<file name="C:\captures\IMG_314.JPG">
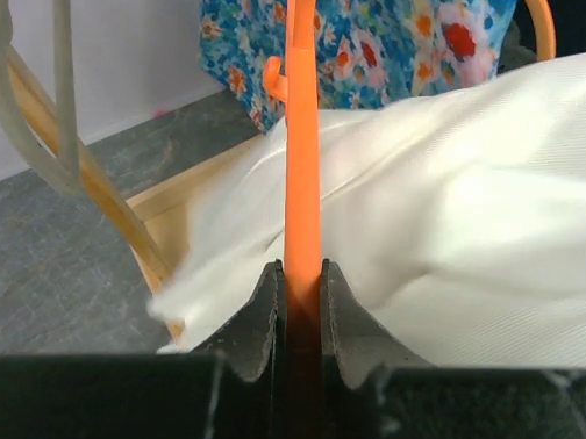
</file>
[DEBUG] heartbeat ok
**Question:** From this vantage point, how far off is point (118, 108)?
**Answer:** Roughly 74.3 cm.

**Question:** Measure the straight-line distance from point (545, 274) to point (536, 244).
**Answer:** Somewhere around 1.1 cm.

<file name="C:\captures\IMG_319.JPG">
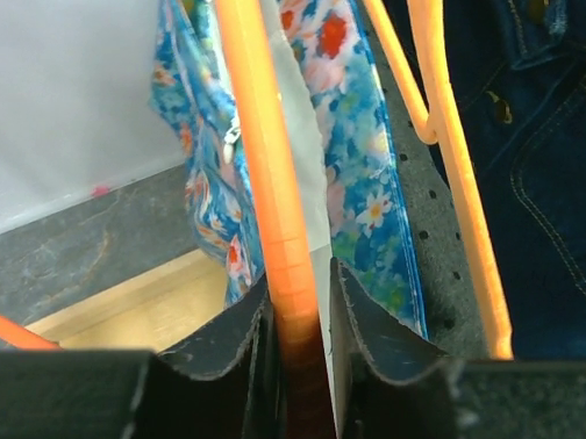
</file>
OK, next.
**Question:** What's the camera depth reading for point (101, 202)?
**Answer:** It's about 63.2 cm away.

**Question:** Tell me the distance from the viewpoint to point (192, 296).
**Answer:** 56.9 cm.

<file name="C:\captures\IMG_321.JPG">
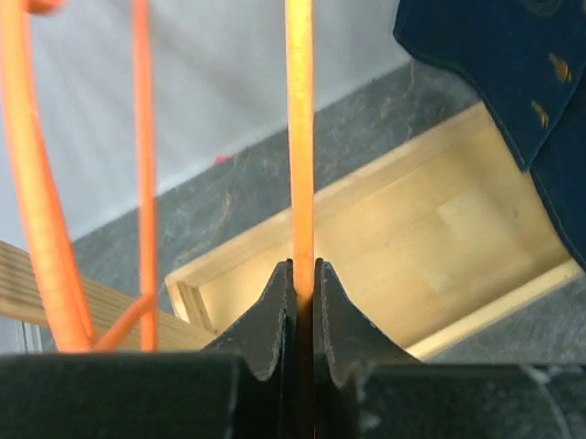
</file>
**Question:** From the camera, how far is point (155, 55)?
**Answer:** Approximately 53.7 cm.

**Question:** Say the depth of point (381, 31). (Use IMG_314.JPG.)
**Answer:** It's 33.6 cm away.

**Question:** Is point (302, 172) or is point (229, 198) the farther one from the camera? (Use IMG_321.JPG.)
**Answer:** Point (229, 198) is the farther one.

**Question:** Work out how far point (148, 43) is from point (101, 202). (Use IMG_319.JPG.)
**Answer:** About 24.5 cm.

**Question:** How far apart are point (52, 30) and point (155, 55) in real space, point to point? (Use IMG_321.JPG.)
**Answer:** Around 10.7 cm, point to point.

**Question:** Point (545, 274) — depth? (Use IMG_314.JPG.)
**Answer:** Maybe 15.0 cm.

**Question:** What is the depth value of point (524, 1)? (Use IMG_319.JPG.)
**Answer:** Approximately 23.1 cm.

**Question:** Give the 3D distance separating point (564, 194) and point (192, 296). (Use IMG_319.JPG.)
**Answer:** They're about 42.4 cm apart.

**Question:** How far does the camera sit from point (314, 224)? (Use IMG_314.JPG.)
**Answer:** Its depth is about 13.2 cm.

